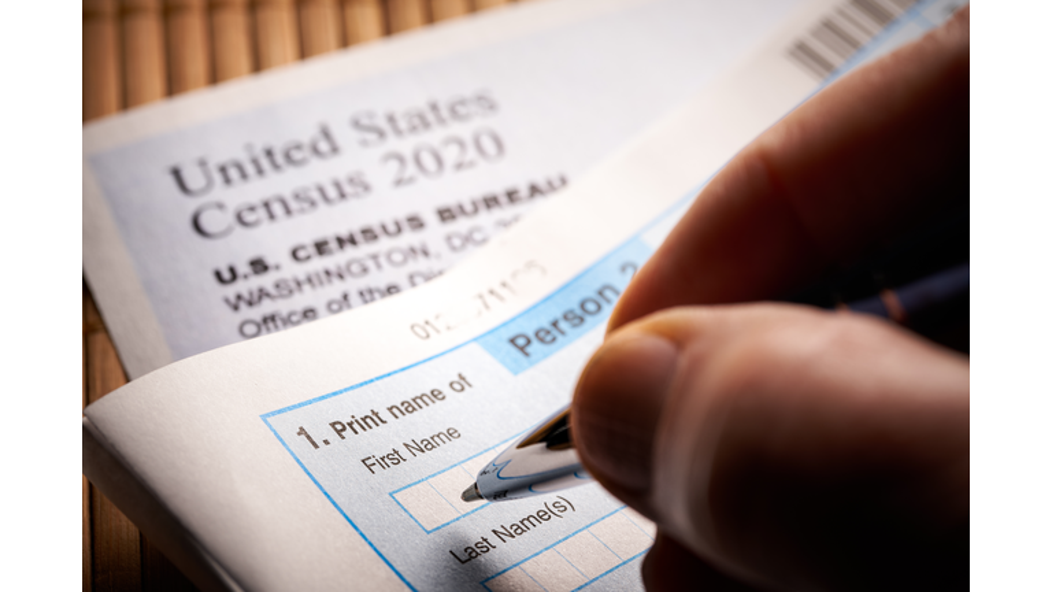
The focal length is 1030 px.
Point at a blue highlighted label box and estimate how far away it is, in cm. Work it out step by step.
Position in the image: (566, 311)
Opposite edges: (497, 361), (652, 250)
Size in the image = sqrt((652 - 497)^2 + (361 - 250)^2) = 191 px
True size: about 2.4 cm
Depth = focal length * true size / size in the image = 1030 * 2.4 / 191 = 12.9 cm
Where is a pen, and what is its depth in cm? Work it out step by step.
Position in the image: (555, 436)
Opposite edges: (460, 498), (966, 272)
Size in the image = sqrt((966 - 460)^2 + (498 - 272)^2) = 554 px
True size: about 5.4 cm
Depth = focal length * true size / size in the image = 1030 * 5.4 / 554 = 10.0 cm
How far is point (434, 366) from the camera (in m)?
0.12
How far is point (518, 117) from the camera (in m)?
0.16
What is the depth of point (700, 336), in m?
0.08
